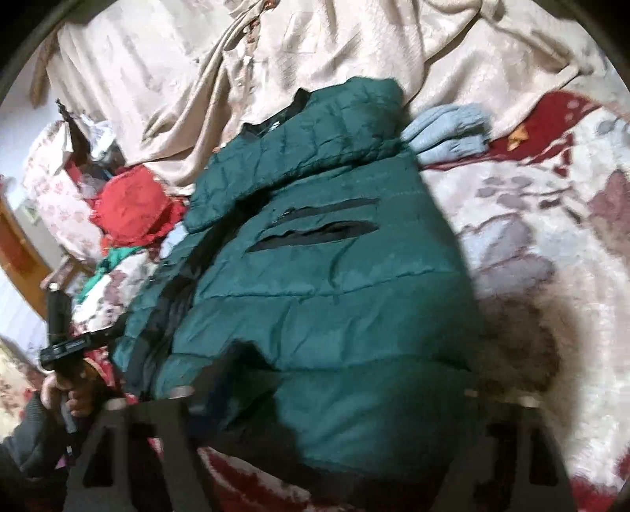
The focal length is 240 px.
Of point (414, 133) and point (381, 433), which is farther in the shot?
point (414, 133)

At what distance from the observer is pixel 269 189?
329mm

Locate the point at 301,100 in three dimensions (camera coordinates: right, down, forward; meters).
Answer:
(-0.031, -0.336, 0.374)

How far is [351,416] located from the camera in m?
0.074

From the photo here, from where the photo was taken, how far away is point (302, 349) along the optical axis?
4.27 inches

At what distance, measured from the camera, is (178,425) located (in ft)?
0.176

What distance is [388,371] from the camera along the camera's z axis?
8.2 centimetres

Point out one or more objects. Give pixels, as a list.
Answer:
- beige sheet (196,79)

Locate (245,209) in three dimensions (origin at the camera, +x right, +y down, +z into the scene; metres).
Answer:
(-0.107, -0.098, 0.336)

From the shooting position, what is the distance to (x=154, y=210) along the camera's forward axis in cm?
63.0

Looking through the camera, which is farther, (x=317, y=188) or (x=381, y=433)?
(x=317, y=188)

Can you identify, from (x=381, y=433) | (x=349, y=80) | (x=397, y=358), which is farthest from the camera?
(x=349, y=80)

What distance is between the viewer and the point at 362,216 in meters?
0.168

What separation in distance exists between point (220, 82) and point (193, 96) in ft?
0.261

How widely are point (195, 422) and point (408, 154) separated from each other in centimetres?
31.8

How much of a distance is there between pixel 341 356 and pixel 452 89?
430 millimetres

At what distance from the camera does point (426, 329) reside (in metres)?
0.086

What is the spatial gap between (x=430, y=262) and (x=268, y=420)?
0.103 m
